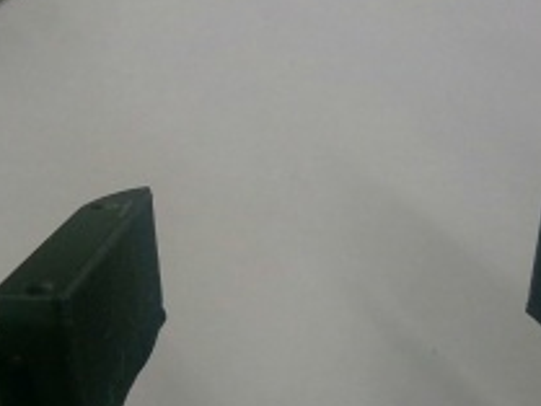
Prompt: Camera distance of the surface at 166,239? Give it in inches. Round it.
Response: 8 inches, roughly.

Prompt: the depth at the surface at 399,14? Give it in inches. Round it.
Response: I'd say 9 inches.

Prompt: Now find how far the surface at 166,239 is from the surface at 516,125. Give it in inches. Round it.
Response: It comes to 5 inches.

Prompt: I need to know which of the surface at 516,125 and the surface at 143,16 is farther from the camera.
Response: The surface at 143,16 sits farther back.

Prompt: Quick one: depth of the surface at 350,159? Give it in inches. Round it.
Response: 8 inches.

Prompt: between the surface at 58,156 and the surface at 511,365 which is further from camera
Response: The surface at 58,156 is further.

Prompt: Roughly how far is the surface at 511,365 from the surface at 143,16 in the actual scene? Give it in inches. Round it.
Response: approx 9 inches

